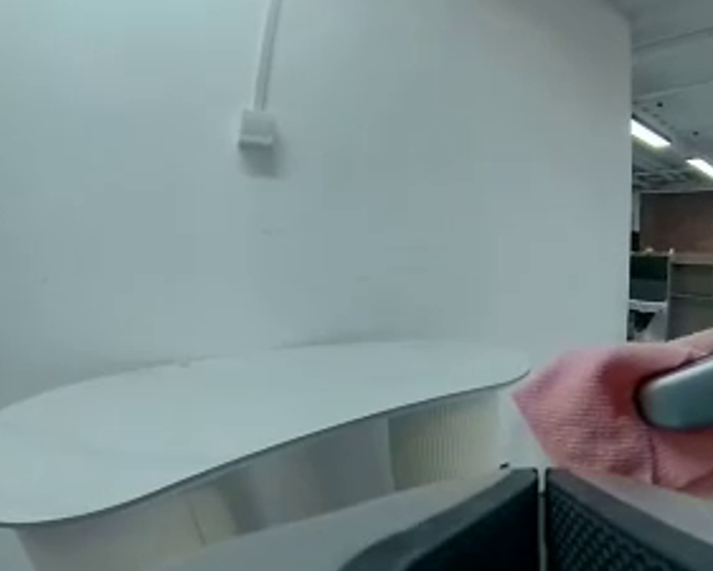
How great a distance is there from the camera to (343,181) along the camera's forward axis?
1.178 metres

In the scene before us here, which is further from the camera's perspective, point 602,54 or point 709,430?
point 602,54

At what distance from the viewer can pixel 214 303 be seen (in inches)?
42.56

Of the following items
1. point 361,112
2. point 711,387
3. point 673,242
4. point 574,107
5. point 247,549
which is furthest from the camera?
point 673,242

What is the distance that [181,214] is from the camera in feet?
3.385

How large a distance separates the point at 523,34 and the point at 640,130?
6.757 feet

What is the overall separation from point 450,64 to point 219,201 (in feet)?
2.961

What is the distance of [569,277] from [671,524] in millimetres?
1799

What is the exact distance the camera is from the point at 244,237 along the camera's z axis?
3.592 ft

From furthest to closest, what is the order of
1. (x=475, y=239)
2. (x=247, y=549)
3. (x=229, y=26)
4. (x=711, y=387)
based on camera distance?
(x=475, y=239) → (x=229, y=26) → (x=711, y=387) → (x=247, y=549)

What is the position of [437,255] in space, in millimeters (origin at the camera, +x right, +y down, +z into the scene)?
(273, -106, 1318)

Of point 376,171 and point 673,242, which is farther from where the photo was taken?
point 673,242

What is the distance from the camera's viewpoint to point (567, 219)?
156.3 centimetres

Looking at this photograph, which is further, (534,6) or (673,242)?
(673,242)

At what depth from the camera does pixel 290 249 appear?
3.749 feet

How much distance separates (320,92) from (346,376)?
0.803m

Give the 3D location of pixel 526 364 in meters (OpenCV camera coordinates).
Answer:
(0.397, 0.199, 0.853)

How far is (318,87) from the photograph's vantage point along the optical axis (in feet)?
3.665

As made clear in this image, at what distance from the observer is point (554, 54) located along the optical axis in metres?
1.449

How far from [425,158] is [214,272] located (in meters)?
0.733

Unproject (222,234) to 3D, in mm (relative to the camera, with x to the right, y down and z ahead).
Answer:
(-357, -129, 1075)

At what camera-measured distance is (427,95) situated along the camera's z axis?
1245mm

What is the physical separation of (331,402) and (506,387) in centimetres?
35.7
